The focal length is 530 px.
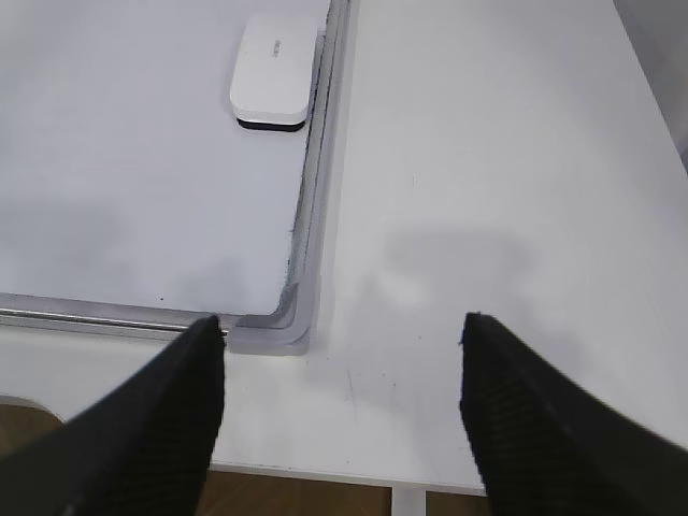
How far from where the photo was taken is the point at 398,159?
425 millimetres

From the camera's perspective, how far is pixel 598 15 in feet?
1.85

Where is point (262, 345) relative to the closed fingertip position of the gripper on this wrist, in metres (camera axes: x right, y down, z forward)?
(-0.048, 0.038, 0.191)

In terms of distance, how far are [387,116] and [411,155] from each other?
1.90 inches

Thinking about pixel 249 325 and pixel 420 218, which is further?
pixel 420 218

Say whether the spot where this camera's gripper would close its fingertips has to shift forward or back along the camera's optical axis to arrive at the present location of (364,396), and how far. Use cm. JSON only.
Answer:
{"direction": "forward", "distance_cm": 19.0}

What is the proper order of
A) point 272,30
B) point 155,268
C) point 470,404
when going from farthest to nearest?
point 272,30 → point 155,268 → point 470,404

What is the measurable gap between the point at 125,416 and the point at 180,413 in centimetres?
1.4

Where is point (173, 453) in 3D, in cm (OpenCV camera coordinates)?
(-2.9, 3.6, 8.9)

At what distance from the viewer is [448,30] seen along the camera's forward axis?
0.53 m

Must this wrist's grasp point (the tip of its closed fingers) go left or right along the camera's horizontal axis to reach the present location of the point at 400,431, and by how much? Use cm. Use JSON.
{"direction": "right", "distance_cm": 3.2}

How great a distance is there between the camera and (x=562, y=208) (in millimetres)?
405

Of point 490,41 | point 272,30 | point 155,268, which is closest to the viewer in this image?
point 155,268

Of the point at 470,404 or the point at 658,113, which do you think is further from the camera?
the point at 658,113

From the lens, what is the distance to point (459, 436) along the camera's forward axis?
301mm

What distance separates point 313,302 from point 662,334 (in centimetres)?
22.9

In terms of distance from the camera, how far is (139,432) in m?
0.07

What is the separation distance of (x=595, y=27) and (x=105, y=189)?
1.630ft

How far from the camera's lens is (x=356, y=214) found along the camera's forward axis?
0.39 meters

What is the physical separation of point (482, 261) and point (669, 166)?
0.653 ft

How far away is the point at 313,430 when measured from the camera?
29.9cm

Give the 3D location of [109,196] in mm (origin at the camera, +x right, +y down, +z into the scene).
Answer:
(-170, -30, 379)

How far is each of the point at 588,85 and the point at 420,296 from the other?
0.29 meters

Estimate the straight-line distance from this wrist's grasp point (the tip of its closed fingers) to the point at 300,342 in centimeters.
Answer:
20.7

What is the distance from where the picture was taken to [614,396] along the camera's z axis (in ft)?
1.05

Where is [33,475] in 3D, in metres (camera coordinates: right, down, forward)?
(-0.038, 0.029, 0.065)

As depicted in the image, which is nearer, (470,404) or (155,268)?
(470,404)
